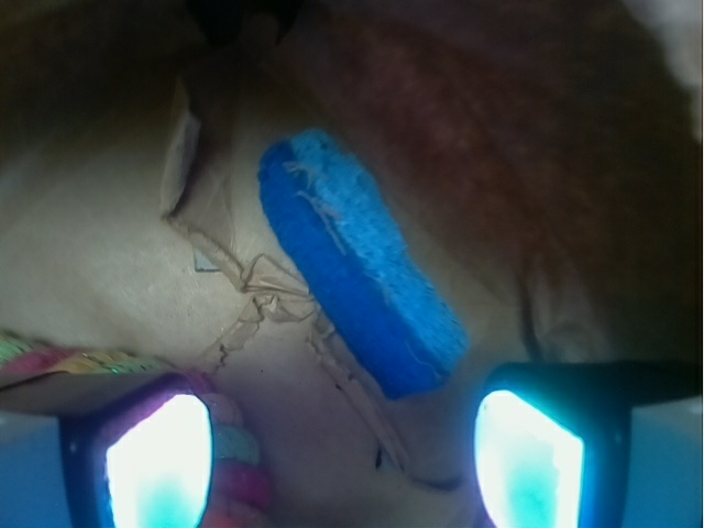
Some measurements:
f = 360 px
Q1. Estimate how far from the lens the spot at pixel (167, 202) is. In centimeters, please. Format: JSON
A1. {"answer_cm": 9.5}

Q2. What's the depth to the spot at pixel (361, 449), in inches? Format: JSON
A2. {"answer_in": 4.3}

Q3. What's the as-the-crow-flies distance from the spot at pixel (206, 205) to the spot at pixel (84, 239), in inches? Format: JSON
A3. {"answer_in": 1.5}

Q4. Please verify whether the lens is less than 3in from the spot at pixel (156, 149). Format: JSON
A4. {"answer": false}

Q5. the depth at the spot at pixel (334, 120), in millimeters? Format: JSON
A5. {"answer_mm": 108}

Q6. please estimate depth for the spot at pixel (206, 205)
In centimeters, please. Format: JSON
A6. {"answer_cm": 10.4}

